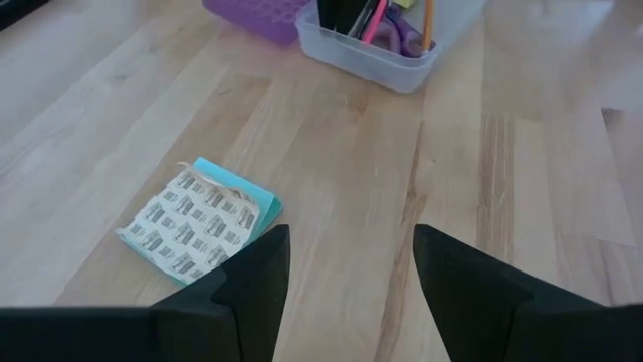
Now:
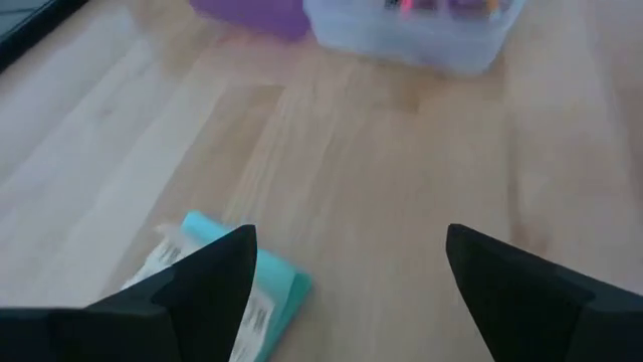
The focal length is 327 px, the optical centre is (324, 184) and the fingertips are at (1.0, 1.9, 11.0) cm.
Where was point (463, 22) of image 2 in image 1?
[406, 54]
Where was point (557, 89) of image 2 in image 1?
[454, 111]
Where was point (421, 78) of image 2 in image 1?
[370, 90]
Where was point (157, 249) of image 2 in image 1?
[175, 179]
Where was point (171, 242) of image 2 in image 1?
[187, 174]
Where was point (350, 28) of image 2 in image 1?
[327, 45]
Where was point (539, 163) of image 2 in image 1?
[432, 154]
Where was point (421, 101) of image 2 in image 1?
[368, 105]
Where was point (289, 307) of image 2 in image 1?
[268, 217]
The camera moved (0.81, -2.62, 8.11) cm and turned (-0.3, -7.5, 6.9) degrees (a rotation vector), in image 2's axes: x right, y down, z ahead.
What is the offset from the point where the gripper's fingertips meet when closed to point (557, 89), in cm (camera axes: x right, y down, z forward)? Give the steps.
Same point in image 1: (454, 111)
Lens distortion: small
Corrected for the turn = (454, 111) rotated by (0.3, 7.5, -6.9) degrees = (496, 86)
Shift in x = 496 - 557 = -61 px
Pixels from centre = 496 - 324 = 172 px
Depth = (focal length · move right - pixels from centre · move ahead) / shift = (327 · 0.81 - 172 · 8.11) / (-61) = (264.87 - 1394.92) / (-61) = -1130.05 / (-61) = 18.5 cm
Right of the camera ≈ 13.4 cm
Down from the camera ≈ -5.4 cm
From the fingertips = (right, down, depth) - fingertips = (13.4, -5.4, 18.5) - (1.0, 1.9, 11.0) = (12.4, -7.3, 7.5) cm
Between the fingers? no
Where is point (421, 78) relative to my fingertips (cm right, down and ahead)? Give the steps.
Same point in image 1: (370, 90)
Lens distortion: small, but the parallax is too slight for a reliable depth
Depth ≈ 20.3 cm
Right of the camera = (x - centre x) · depth / focal length = (421 - 324) · 20.3 / 327 = 6.0 cm
Down from the camera = (y - centre y) · depth / focal length = (78 - 184) · 20.3 / 327 = -6.6 cm
From the fingertips = (right, down, depth) - fingertips = (6.0, -6.6, 20.3) - (1.0, 1.9, 11.0) = (5.0, -8.5, 9.3) cm
Between the fingers? no
